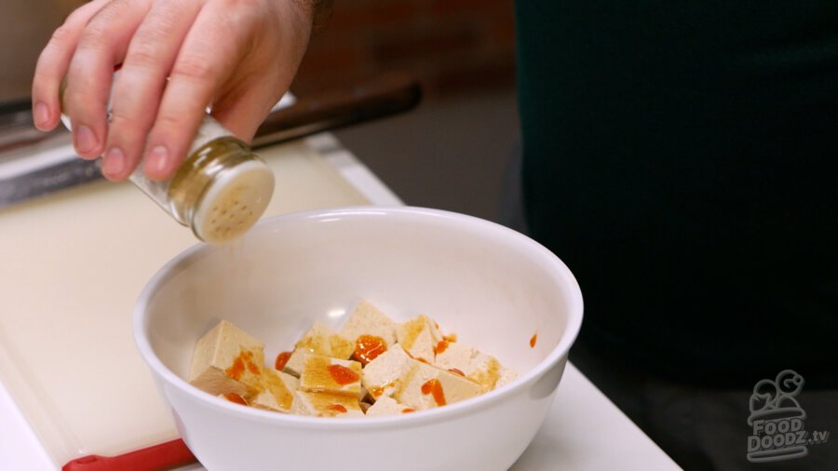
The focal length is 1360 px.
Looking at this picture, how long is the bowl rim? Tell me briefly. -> Roughly 195 mm.
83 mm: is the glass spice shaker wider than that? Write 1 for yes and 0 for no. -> 0
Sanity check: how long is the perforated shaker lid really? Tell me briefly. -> Roughly 44 mm at its longest.
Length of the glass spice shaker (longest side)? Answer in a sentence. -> It's about 99 mm long.
